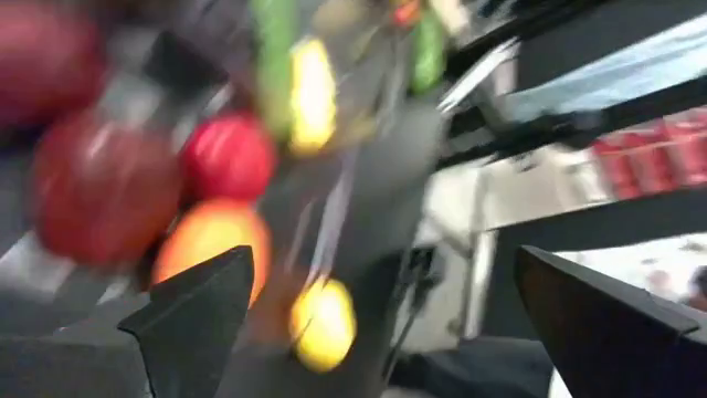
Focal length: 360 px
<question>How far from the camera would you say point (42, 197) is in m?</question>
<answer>0.170 meters</answer>
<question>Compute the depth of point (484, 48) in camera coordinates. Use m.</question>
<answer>0.643 meters</answer>
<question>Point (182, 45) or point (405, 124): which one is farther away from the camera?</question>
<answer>point (405, 124)</answer>
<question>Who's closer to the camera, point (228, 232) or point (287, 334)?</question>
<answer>point (228, 232)</answer>
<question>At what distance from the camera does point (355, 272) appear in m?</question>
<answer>0.397 meters</answer>
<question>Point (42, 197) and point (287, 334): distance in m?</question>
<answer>0.211 meters</answer>
